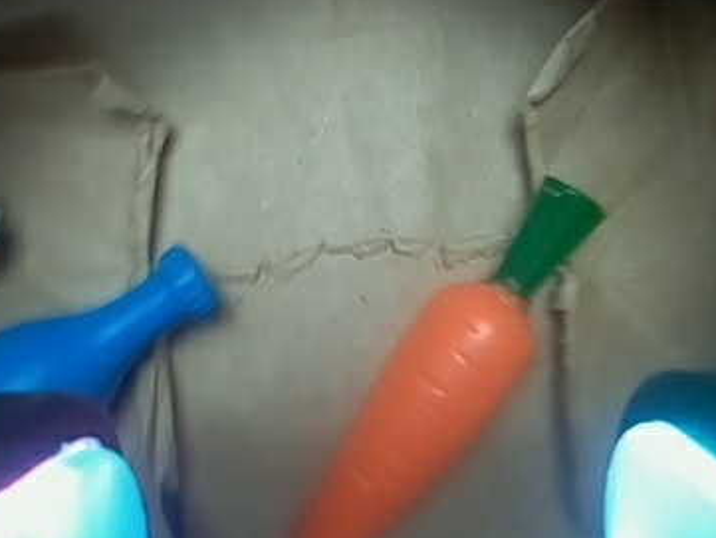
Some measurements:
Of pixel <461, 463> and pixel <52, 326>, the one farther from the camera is pixel <461, 463>.
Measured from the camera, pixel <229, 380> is 17.2 centimetres away.
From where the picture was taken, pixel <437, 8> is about 17.6 centimetres away.
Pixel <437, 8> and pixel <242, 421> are 12.3 centimetres apart.
